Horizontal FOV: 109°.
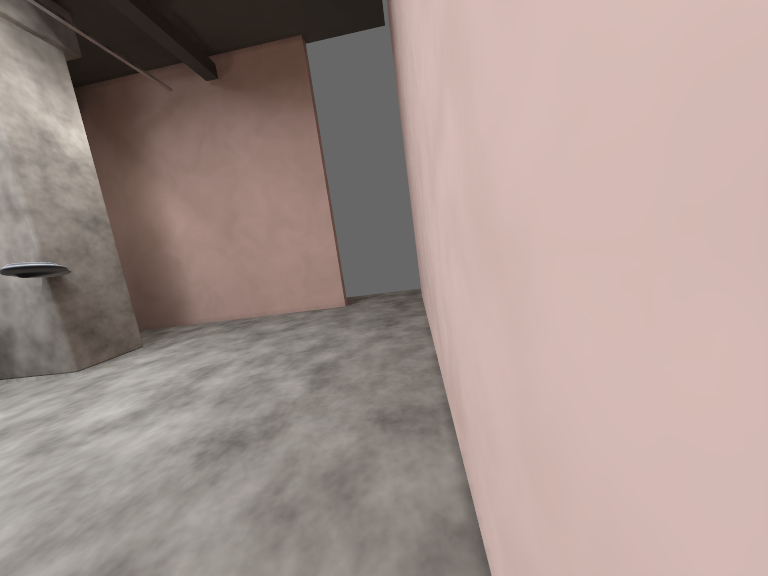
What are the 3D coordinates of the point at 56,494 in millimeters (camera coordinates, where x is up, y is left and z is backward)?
(-736, 1167, -983)

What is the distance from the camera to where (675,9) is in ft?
0.262

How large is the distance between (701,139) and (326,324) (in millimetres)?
2945

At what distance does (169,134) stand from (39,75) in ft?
4.069

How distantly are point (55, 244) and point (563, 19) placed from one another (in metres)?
3.698

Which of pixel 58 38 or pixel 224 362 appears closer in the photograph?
pixel 224 362

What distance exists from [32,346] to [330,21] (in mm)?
4415

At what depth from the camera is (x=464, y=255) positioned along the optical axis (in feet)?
1.442

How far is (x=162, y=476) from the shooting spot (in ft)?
3.276

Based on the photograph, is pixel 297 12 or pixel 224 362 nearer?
pixel 224 362

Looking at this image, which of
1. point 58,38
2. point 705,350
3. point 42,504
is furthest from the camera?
point 58,38

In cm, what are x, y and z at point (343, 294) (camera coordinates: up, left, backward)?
(-8.8, 55.0, -374.7)

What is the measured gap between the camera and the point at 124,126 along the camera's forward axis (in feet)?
12.039

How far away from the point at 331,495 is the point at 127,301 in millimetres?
3342

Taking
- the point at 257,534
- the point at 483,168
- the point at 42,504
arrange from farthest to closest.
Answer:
1. the point at 42,504
2. the point at 257,534
3. the point at 483,168

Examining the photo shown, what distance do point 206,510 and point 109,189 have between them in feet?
16.006

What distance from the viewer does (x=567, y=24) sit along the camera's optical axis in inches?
5.02

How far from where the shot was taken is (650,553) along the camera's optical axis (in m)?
0.116

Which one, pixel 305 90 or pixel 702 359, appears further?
pixel 305 90

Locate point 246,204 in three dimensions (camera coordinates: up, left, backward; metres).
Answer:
(1.114, 1.834, -3.680)

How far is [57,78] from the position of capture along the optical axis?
2545mm

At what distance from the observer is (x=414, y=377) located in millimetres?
1478

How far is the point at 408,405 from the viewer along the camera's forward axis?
1227 millimetres
